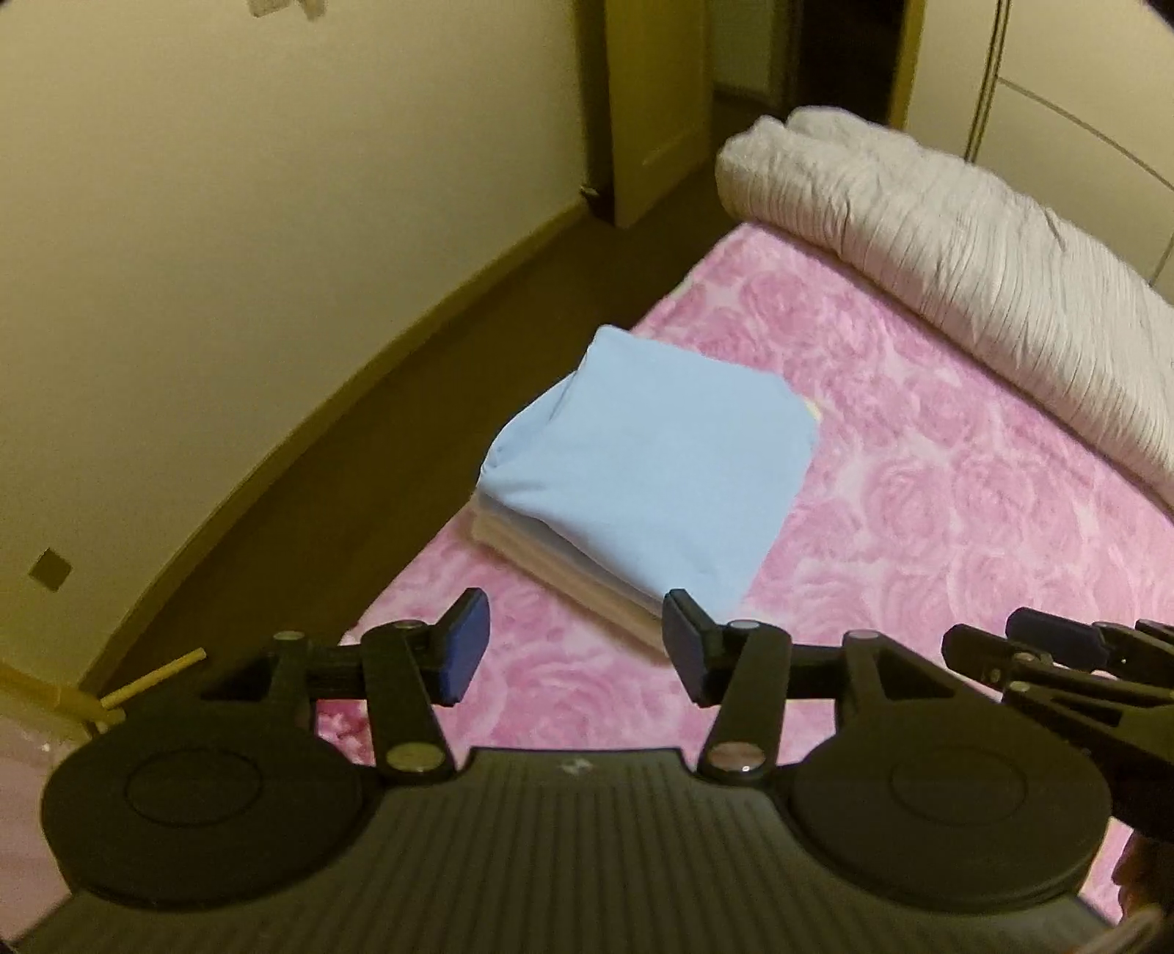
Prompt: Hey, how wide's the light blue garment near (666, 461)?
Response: 9.0 inches

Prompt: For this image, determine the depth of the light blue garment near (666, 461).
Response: 17.2 inches

